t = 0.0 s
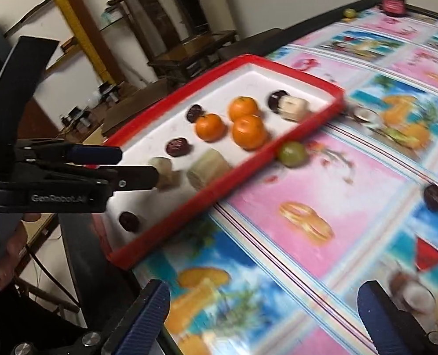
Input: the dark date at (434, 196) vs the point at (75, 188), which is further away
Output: The dark date at (434, 196)
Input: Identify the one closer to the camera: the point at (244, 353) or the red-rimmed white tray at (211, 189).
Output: The point at (244, 353)
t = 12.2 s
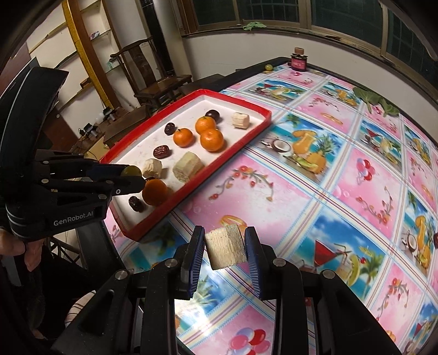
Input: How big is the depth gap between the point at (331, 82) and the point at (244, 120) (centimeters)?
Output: 11.3 cm
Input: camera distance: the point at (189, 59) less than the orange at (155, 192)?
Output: No
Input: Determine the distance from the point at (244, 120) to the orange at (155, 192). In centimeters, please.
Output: 18.5 cm
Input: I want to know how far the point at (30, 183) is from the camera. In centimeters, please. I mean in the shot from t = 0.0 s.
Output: 12.5 cm
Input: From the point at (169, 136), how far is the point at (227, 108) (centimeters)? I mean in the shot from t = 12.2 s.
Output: 13.7 cm
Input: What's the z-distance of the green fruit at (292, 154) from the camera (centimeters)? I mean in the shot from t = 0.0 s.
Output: 24.7 cm
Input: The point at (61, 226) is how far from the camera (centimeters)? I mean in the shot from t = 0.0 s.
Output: 34.0 cm
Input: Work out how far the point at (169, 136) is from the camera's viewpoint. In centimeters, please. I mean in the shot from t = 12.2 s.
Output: 30.9 cm
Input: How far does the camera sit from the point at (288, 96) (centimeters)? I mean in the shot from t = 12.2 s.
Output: 34.6 cm
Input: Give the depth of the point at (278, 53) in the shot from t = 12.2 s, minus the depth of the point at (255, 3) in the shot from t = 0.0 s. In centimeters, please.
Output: -70.7 cm
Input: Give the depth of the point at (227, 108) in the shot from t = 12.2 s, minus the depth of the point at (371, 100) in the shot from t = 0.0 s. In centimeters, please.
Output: 5.1 cm
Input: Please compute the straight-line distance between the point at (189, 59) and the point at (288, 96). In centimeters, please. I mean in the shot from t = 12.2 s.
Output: 198.6 cm
